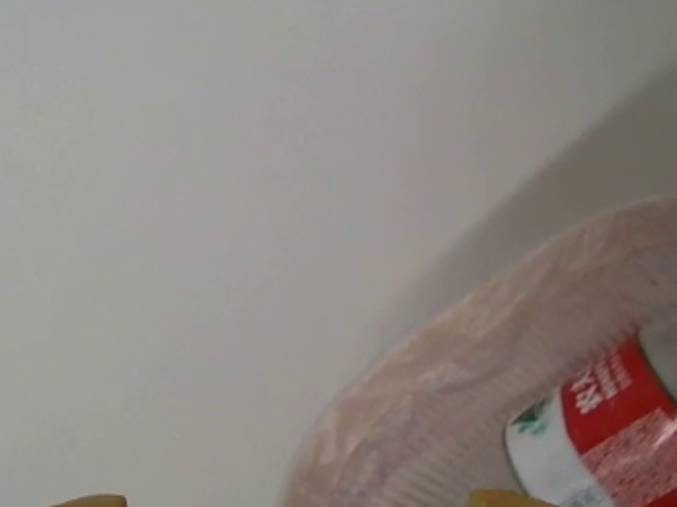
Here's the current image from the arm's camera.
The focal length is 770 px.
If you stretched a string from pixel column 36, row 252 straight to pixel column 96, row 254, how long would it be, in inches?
about 1.5 in
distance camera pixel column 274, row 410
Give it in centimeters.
about 58.0 cm
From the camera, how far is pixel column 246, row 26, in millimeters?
about 390 mm
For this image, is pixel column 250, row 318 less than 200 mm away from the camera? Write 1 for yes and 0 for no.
0
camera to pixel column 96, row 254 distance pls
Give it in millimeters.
about 472 mm
